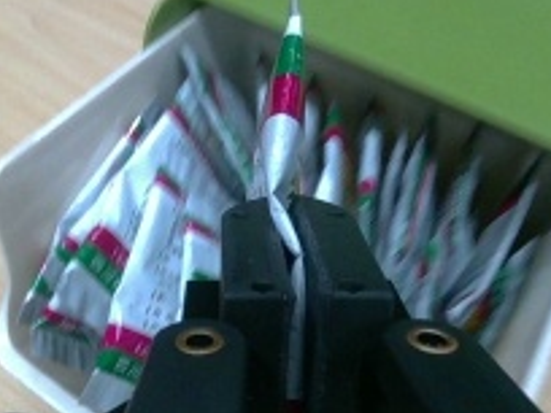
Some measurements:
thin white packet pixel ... (287, 103)
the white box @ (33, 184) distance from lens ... 16 centimetres
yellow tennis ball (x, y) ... not found
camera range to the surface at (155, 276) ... 16 centimetres
